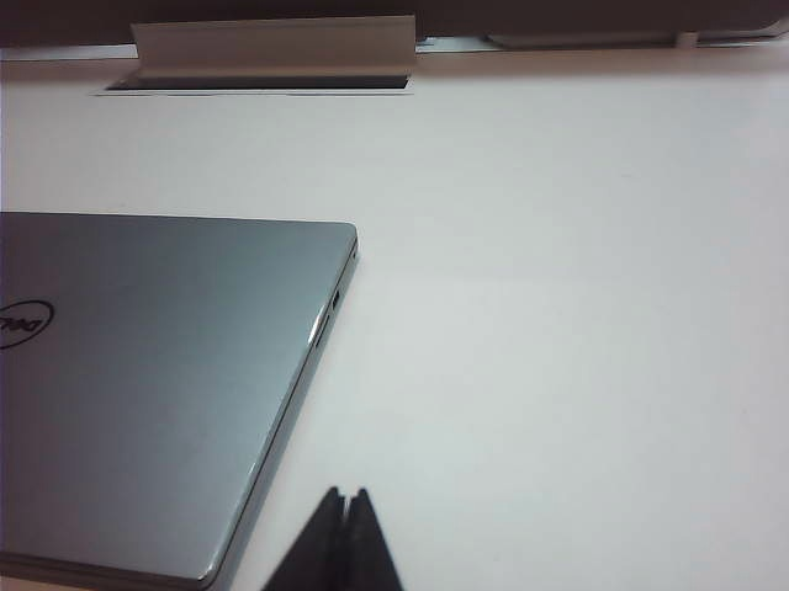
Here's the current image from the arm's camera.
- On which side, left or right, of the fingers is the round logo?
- left
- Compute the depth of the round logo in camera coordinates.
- 29.3 centimetres
